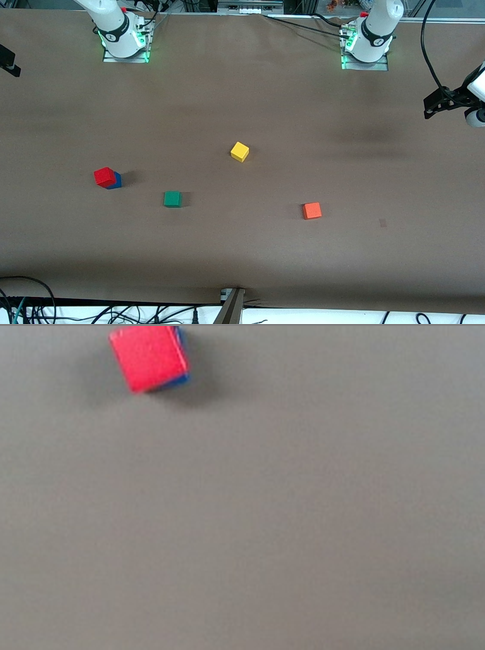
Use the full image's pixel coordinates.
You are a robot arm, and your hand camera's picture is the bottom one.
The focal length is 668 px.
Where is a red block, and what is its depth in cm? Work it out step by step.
Pixel: (148, 352)
Opposite edges: (119, 367), (183, 342)
Size in the image = √((183 − 119)² + (367 − 342)²) = 69 px
Actual size ≈ 5.6 cm
Depth = focal length × actual size ÷ size in the image = 668 × 5.6 ÷ 69 = 54.2 cm
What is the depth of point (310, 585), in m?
0.660
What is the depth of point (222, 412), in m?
0.628
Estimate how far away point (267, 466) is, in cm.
63.7
